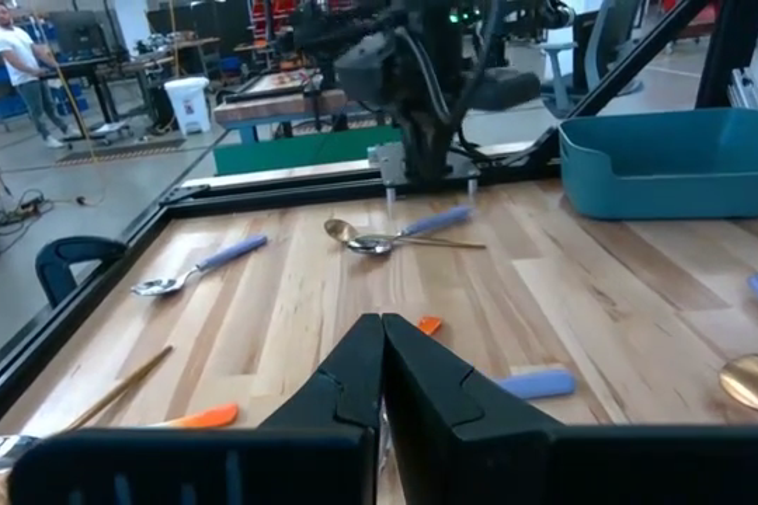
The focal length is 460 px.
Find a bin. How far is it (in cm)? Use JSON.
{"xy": [187, 89], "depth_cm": 484.9}
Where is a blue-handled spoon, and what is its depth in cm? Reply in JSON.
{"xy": [162, 286], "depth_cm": 45.9}
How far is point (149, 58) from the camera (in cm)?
463.8
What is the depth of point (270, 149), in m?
1.57
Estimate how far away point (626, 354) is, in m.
0.31
